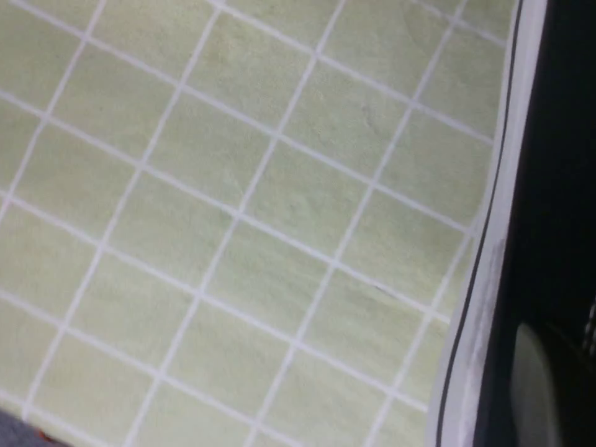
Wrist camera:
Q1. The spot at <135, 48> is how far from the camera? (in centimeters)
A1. 25.6

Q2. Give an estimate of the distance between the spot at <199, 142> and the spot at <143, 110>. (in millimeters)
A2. 29

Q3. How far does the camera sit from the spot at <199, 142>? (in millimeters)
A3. 253

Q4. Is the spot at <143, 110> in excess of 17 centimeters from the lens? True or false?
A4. true

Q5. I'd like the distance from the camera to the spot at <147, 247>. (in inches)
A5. 10.0

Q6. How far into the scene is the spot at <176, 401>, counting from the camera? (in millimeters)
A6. 253

